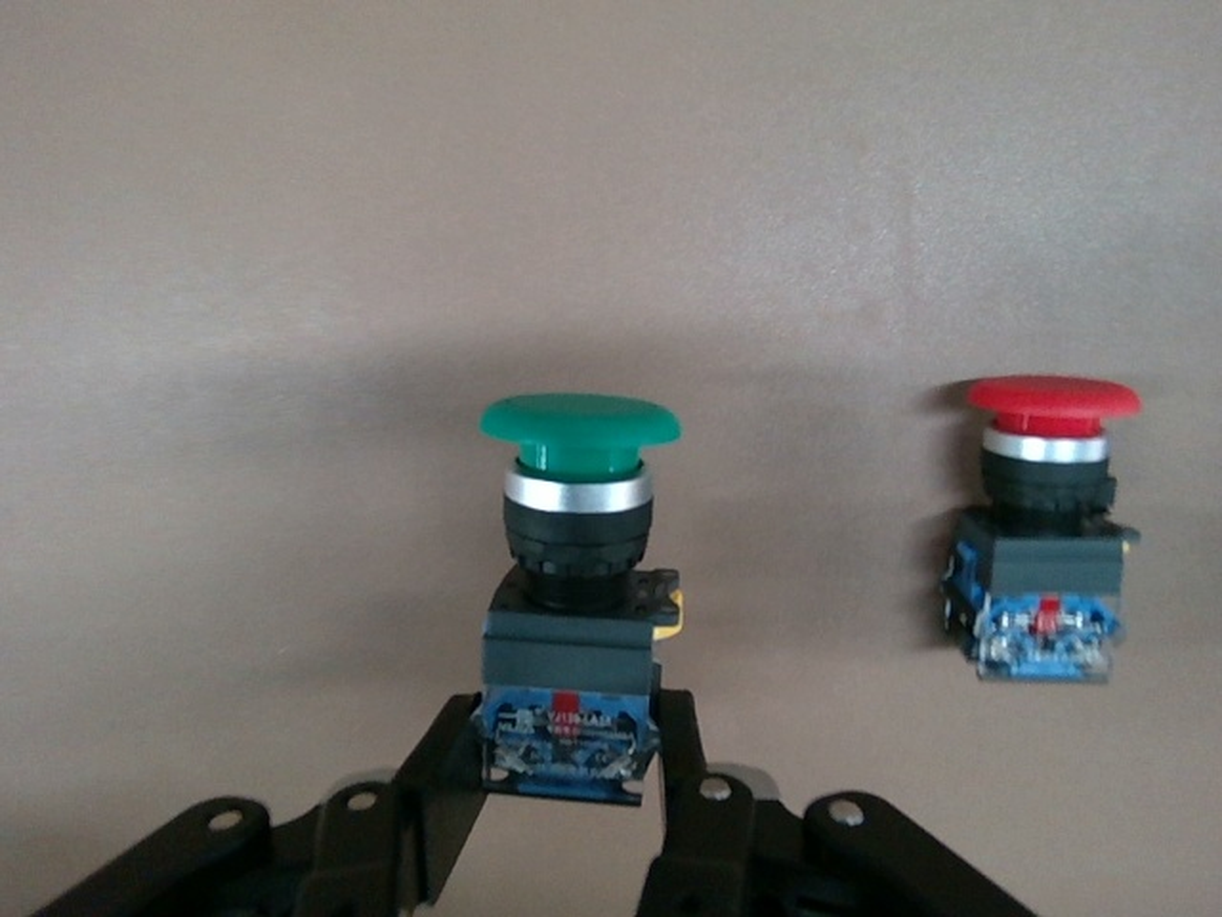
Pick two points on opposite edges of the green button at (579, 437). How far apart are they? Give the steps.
Physical span: about 3.8 cm
Opposite edges: (487, 437), (680, 437)
Span in the image = 680 - 487 = 193 px
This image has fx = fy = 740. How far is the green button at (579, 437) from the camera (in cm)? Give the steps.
Distance from the camera = focal length * physical span / span in the image = 740 * 3.8 / 193 = 14.6 cm
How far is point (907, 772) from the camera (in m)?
0.232
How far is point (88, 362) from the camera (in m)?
0.233
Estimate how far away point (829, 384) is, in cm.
21.0
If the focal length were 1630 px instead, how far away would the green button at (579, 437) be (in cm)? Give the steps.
Distance from the camera = focal length * physical span / span in the image = 1630 * 3.8 / 193 = 32.1 cm
